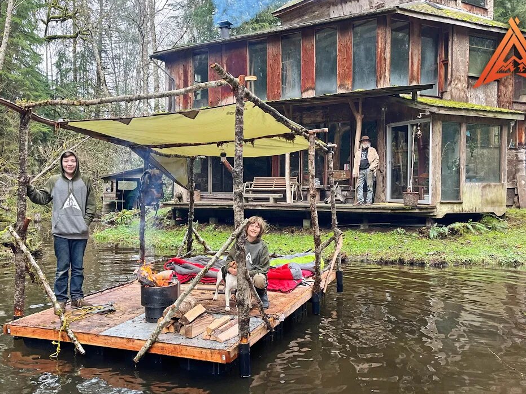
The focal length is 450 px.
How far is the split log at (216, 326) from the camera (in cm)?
507.8
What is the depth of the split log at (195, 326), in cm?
502.1
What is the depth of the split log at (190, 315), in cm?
514.5
